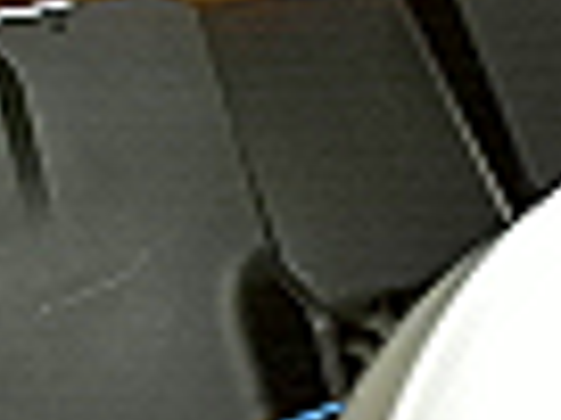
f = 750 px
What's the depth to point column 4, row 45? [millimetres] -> 448 mm
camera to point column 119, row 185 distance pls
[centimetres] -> 44.0 cm
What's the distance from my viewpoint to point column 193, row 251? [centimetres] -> 43.8 cm
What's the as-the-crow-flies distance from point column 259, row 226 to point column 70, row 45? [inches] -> 6.5 in
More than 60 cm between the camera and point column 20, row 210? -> no
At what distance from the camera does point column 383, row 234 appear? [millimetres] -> 514 mm
